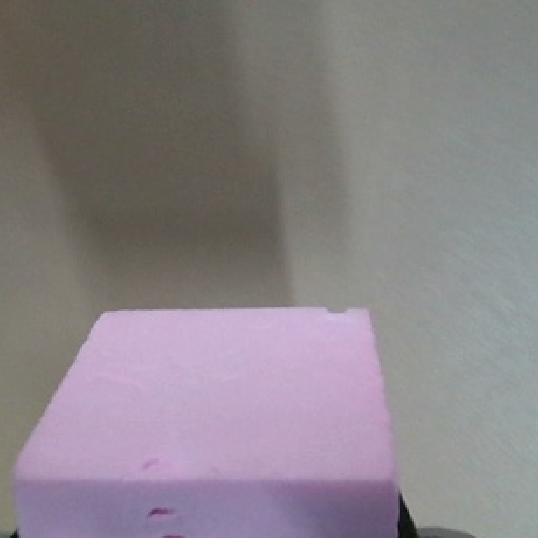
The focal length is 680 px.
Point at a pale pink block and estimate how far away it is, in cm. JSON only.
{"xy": [205, 482], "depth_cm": 10.6}
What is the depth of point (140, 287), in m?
0.256
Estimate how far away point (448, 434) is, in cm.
25.7
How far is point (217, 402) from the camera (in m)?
0.125
